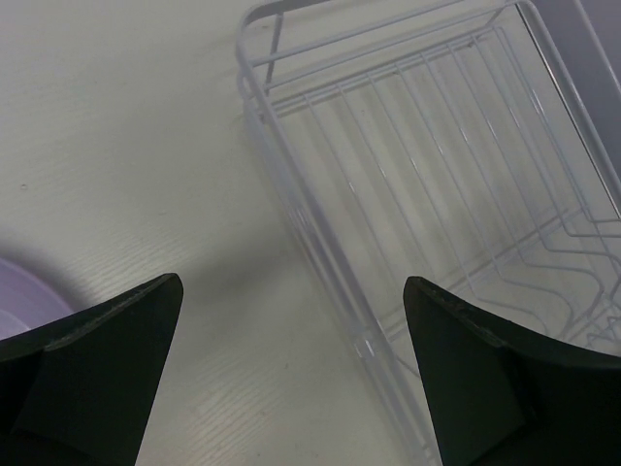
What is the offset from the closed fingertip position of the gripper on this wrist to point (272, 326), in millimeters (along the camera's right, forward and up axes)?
(-19, 124, -46)

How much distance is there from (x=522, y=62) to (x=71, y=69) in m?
0.41

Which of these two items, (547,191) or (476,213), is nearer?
(476,213)

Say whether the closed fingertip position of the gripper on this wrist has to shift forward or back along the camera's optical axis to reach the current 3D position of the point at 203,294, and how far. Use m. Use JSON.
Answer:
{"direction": "forward", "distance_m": 0.112}

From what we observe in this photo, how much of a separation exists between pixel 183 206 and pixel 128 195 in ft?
0.12

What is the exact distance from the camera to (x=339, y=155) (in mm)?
305

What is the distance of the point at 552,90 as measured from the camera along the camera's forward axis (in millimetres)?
396

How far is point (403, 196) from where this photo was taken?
12.57 inches

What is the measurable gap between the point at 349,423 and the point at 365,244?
0.451 ft

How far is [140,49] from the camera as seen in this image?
0.26 m

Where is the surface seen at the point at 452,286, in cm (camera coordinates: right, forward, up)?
(12.6, 32.6, -4.1)

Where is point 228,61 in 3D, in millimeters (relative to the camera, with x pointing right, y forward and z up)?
(-59, 284, 133)

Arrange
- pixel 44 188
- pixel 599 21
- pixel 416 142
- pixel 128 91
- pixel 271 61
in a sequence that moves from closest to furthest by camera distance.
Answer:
pixel 44 188, pixel 128 91, pixel 271 61, pixel 416 142, pixel 599 21

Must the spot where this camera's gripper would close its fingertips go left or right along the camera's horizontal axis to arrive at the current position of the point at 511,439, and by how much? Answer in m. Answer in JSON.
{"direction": "right", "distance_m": 0.045}

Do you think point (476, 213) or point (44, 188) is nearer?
point (44, 188)

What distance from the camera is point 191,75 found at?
0.27 m

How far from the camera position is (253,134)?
284 millimetres

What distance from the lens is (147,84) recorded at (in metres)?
0.26

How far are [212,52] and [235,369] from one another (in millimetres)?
231

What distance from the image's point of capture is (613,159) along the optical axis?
0.44 m

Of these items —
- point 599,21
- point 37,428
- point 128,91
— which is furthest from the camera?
point 599,21

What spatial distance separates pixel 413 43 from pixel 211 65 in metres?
0.18

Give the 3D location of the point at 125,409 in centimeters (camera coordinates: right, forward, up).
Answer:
(-5.1, 10.5, -4.8)

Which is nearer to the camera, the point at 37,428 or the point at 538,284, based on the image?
the point at 37,428

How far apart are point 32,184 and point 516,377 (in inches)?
10.82

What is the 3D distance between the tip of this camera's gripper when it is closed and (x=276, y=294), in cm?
13.1

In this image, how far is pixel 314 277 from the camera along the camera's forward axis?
0.29 meters
